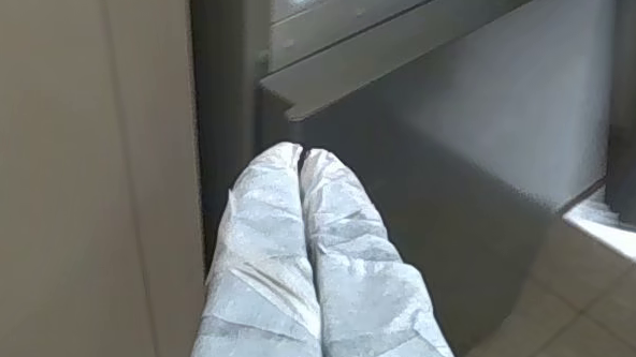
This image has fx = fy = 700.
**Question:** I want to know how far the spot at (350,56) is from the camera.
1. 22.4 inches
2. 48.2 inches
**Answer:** 1

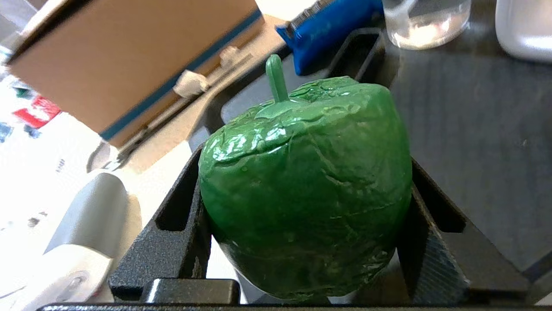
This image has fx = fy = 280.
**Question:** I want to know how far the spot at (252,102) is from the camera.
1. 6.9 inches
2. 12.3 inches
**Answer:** 2

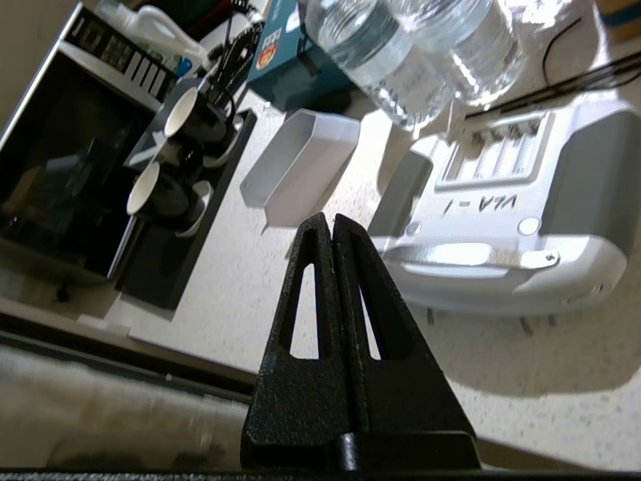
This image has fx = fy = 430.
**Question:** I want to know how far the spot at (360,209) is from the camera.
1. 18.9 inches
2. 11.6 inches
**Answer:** 1

